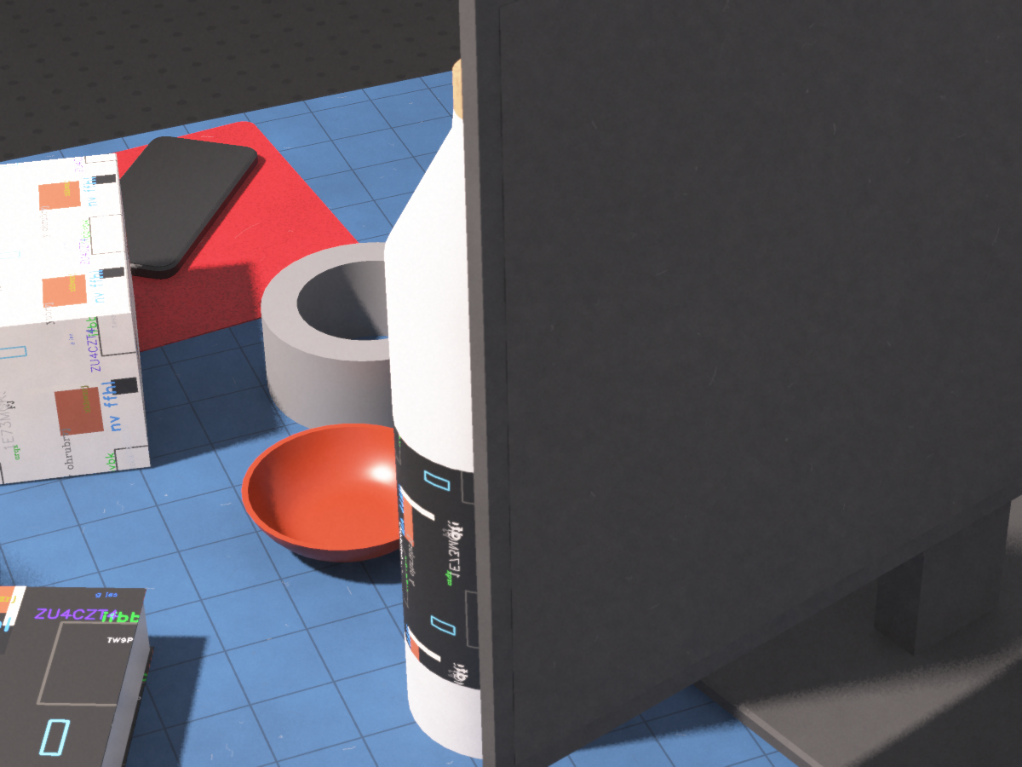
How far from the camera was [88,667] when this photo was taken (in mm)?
1059

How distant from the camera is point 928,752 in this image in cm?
104.4

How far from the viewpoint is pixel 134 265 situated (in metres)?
1.378

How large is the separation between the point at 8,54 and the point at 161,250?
2.136 m

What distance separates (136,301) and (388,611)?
1.006ft

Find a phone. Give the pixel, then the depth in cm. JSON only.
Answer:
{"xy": [178, 198], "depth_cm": 143.5}

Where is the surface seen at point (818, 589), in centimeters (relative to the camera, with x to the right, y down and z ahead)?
(12.5, 8.4, 100.1)

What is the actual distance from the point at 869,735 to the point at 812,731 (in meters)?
0.025

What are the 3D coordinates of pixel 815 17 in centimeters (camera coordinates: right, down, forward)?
(10.4, -12.5, 83.9)

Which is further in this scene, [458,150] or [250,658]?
[250,658]

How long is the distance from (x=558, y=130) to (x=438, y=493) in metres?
0.241

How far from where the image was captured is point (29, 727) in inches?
40.50

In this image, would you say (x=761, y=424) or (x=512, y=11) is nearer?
(x=512, y=11)

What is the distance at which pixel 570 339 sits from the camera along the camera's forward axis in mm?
833

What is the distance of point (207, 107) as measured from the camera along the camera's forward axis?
10.804ft

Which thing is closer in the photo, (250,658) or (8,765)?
(8,765)

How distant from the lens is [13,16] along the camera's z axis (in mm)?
3527

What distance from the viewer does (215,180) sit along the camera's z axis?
1.452 metres
